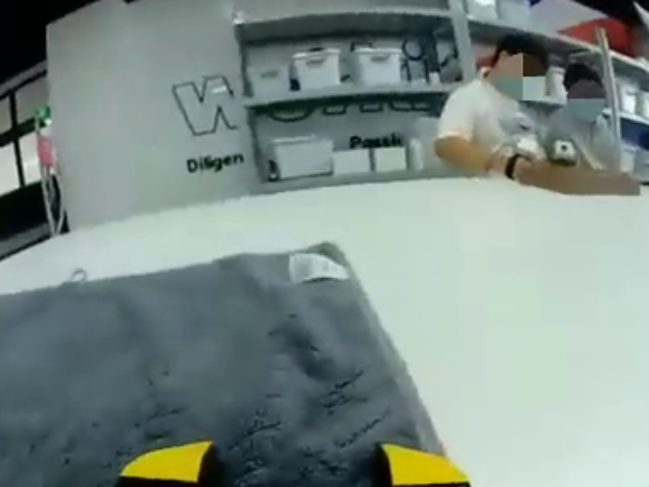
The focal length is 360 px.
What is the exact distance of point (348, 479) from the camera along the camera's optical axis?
10.4 centimetres

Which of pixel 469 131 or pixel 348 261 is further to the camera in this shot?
pixel 469 131

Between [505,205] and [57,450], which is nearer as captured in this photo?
[57,450]

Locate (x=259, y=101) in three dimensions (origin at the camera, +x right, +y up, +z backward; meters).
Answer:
(-0.378, 0.892, -2.095)

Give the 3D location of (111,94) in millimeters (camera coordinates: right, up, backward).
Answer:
(-1698, 1297, -2424)

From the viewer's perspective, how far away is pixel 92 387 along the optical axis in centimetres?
16.3

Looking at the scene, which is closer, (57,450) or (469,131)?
(57,450)

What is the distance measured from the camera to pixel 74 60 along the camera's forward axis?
7.331ft

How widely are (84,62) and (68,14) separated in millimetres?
574

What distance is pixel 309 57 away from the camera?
79.62 inches

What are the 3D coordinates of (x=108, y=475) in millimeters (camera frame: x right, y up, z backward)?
(-84, -91, -101)

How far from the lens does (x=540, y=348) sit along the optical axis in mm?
173

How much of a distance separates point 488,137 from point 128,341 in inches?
53.90

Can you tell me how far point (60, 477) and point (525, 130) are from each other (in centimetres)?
157.7

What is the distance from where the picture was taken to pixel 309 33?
93.96 inches

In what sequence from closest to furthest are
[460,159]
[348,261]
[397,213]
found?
[348,261]
[397,213]
[460,159]

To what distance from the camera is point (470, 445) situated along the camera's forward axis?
0.12m

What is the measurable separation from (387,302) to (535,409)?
0.14m

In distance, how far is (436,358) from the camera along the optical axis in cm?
18.1

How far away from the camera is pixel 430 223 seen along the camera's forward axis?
498 mm

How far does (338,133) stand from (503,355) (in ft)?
9.03

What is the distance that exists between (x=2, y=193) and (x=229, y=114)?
2966 mm

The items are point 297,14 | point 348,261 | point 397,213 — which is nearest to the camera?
point 348,261
